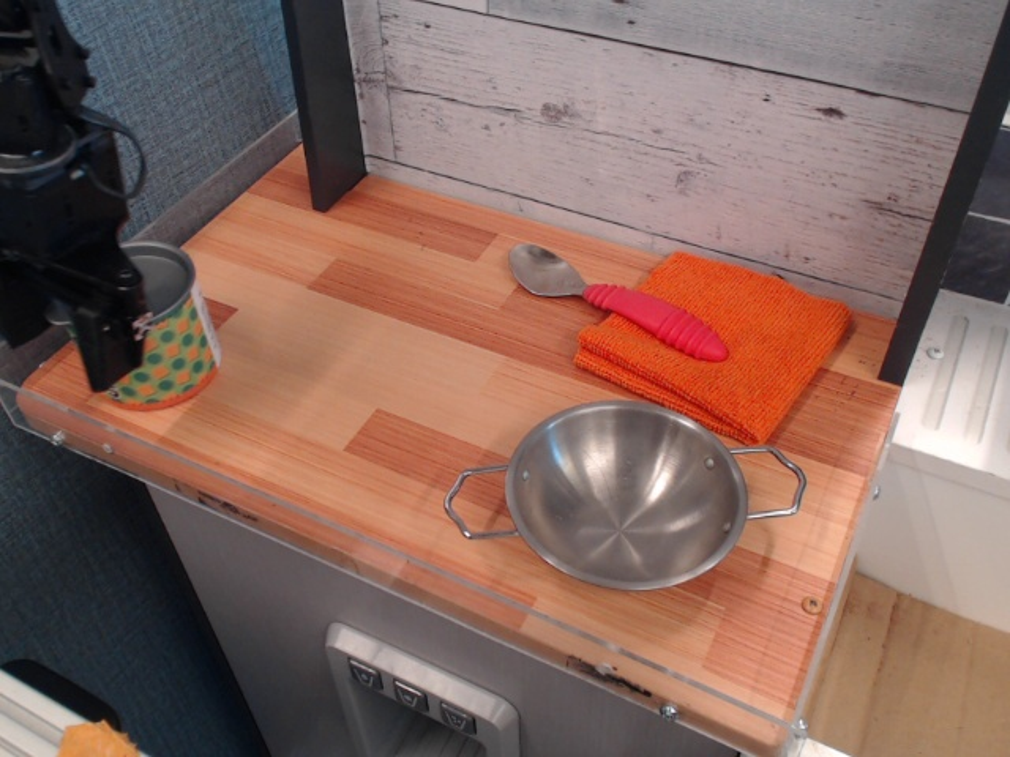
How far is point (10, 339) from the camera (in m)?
0.439
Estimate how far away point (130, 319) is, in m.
0.392
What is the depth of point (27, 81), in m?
0.347
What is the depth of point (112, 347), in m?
0.417
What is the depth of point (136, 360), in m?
0.433
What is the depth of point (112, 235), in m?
0.404
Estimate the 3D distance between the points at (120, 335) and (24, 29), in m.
0.123
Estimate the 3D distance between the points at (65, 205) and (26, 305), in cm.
7.7
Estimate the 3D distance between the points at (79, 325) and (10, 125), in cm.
8.3
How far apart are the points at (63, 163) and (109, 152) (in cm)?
2.2
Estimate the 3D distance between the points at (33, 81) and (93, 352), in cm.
11.0
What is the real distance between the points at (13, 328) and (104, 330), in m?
0.073
